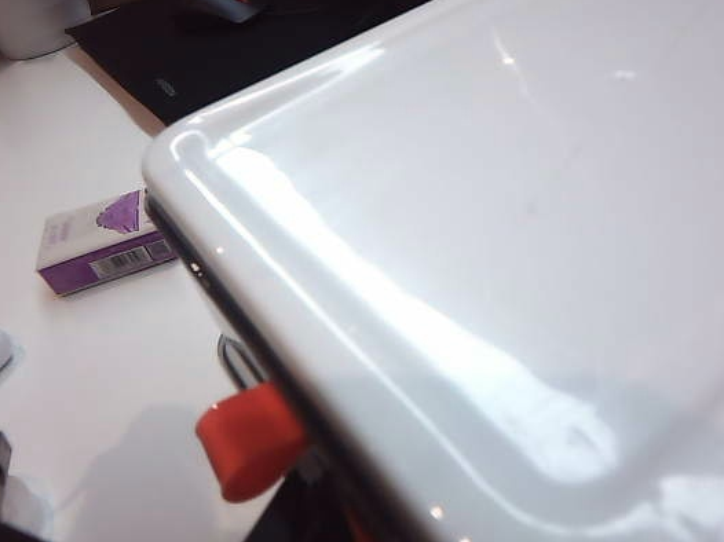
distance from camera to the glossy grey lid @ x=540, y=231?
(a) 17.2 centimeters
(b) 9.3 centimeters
b
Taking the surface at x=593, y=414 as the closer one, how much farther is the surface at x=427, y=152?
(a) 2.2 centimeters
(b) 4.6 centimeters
b
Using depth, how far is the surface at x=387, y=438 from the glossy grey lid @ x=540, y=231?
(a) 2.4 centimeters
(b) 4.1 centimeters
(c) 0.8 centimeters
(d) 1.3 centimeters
b
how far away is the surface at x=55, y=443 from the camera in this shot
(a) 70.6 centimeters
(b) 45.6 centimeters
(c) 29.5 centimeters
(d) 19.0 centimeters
c
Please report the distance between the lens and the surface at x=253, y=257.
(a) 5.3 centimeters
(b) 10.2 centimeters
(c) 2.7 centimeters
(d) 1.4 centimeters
b
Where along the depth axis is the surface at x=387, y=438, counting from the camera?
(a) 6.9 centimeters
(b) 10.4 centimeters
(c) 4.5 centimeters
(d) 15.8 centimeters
a
